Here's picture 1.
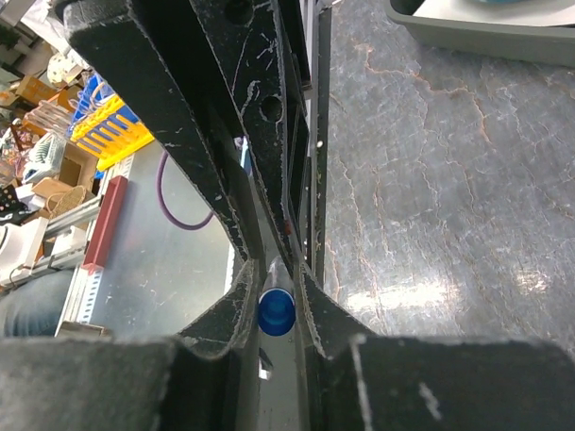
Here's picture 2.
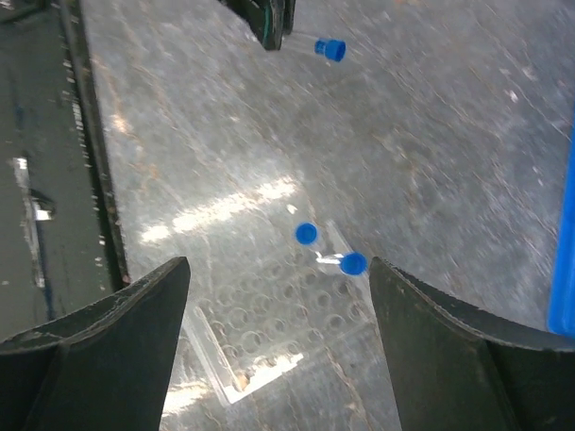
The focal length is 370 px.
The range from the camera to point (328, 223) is 11.8 in.
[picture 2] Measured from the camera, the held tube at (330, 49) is 9.4 in away.
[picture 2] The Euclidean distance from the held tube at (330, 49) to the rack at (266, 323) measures 8.0 in.
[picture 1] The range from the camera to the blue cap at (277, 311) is 4.7 in.
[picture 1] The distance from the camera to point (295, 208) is 6.6 in.
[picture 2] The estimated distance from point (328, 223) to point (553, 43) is 9.4 in.
